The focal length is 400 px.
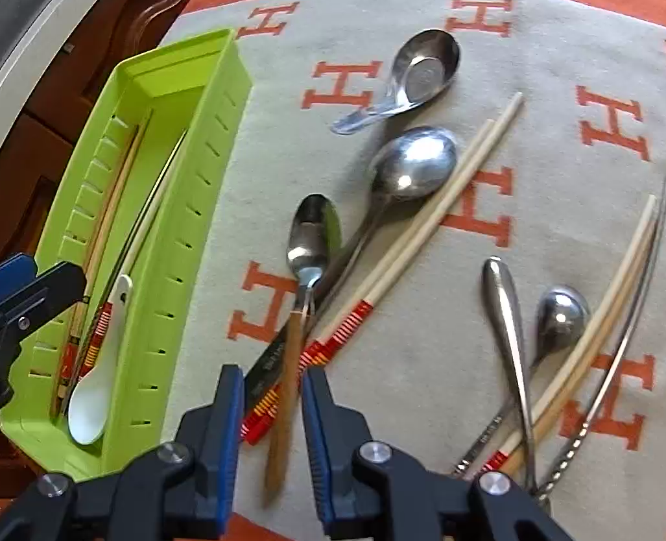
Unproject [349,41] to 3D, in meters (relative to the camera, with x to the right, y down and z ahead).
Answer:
(0.017, -0.162, 0.249)

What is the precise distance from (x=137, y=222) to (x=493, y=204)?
0.220 metres

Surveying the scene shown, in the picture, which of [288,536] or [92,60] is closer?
[288,536]

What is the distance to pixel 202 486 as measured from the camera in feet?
0.226

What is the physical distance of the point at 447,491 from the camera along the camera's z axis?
7.3cm

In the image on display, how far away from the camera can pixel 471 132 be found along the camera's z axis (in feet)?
0.662

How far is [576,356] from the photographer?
15.0cm

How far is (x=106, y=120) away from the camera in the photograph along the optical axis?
0.256 m

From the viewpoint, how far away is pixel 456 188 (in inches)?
7.46

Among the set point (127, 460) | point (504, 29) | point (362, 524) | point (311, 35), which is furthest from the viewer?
point (311, 35)

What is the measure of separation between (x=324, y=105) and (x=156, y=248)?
13.7 cm

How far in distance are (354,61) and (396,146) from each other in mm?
88

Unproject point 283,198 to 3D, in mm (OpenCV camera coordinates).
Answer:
(-28, -41, 223)

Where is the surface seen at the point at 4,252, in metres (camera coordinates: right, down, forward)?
(-0.356, -0.021, 0.324)

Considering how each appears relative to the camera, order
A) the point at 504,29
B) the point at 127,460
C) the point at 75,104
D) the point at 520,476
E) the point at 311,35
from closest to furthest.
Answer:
the point at 520,476
the point at 127,460
the point at 504,29
the point at 311,35
the point at 75,104

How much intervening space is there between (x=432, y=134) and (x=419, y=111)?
2.3 centimetres

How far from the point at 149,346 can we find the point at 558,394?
19.9 centimetres

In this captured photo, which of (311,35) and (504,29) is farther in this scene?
(311,35)

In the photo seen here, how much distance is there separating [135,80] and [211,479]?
317mm

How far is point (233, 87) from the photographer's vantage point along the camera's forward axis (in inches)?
9.32

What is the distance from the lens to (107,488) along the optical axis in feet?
0.215

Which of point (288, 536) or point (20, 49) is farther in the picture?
point (20, 49)

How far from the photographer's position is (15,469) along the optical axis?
34.9cm
